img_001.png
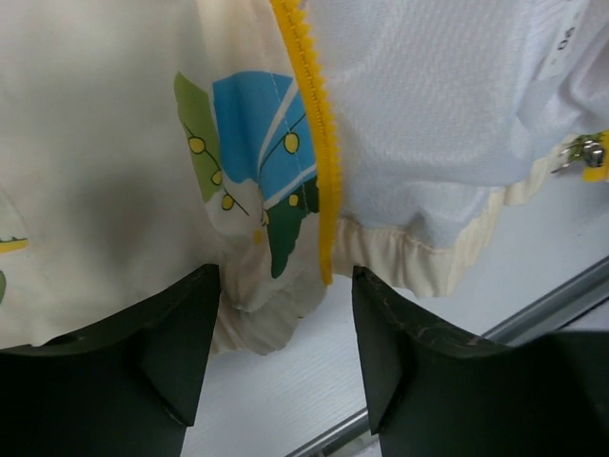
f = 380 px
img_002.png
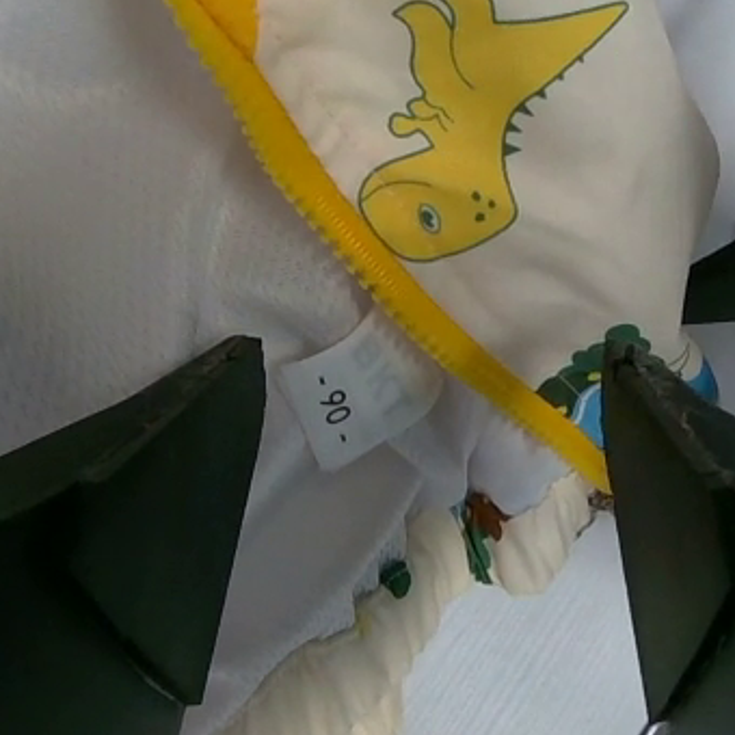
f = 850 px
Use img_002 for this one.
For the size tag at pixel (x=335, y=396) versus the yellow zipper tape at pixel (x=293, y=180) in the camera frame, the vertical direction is down.
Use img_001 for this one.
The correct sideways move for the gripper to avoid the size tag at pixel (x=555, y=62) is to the left.
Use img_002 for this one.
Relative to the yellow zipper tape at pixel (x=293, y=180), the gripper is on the right.
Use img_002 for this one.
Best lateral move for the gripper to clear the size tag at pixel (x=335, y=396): right.
